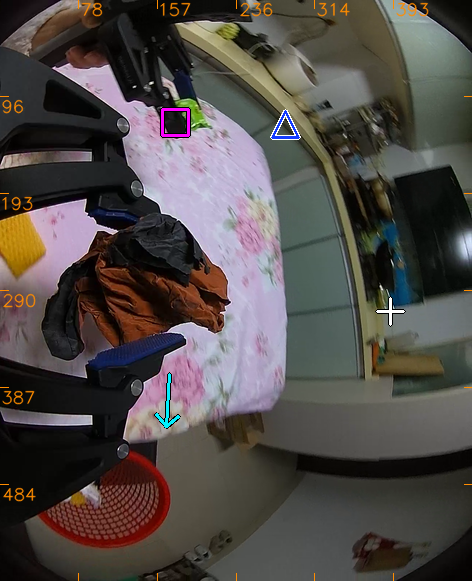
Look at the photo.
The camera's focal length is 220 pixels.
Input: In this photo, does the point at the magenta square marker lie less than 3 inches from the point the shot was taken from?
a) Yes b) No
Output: b)
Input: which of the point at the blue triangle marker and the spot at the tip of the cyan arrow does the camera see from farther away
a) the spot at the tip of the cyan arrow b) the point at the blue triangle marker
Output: b)
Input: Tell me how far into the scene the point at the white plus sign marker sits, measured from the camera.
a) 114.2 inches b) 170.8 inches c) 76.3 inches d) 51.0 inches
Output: d)
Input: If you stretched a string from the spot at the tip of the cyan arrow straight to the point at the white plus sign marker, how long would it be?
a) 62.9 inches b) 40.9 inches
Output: a)
